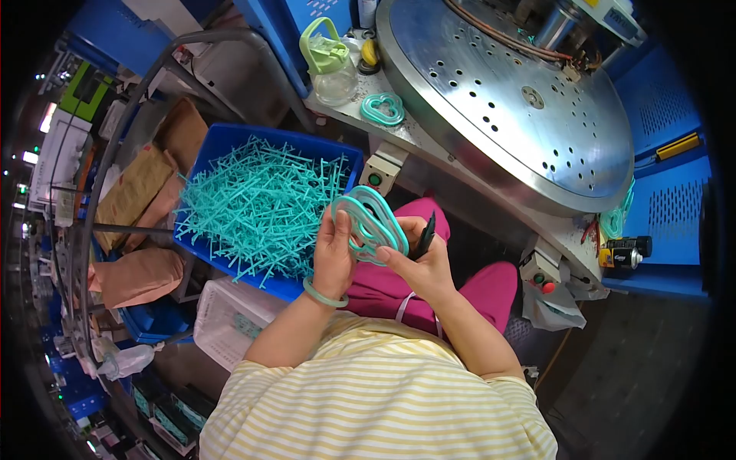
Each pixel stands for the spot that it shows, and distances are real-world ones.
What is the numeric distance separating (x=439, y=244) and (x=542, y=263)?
0.486 metres

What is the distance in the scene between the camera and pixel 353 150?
2.338 ft

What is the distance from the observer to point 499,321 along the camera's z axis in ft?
1.568

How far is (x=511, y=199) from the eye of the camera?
502mm

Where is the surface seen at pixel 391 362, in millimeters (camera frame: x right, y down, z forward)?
(42, 160, 270)

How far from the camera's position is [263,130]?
0.841 metres

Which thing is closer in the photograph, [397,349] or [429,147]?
[397,349]

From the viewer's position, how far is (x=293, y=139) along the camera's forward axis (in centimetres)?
85.1

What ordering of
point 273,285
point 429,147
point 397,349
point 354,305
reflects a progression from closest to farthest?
1. point 397,349
2. point 354,305
3. point 429,147
4. point 273,285

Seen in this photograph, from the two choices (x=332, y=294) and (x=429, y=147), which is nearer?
(x=332, y=294)

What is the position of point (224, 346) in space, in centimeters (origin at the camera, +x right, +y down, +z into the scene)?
(-69.7, 56.6, 98.4)

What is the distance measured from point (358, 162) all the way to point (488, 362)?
2.104 ft

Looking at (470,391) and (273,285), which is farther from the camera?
(273,285)

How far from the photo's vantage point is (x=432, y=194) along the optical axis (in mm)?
639

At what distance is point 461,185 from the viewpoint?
91.9 centimetres

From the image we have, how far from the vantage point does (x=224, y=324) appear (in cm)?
102.5

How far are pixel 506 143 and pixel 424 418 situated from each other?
525 mm

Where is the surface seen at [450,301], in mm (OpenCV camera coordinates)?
(123, 85, 288)

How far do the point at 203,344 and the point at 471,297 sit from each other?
3.703ft

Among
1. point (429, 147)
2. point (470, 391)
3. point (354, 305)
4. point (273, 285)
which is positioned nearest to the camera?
point (470, 391)

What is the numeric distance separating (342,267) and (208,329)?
3.336ft

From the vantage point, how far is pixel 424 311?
405mm

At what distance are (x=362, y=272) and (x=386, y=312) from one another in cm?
14.8
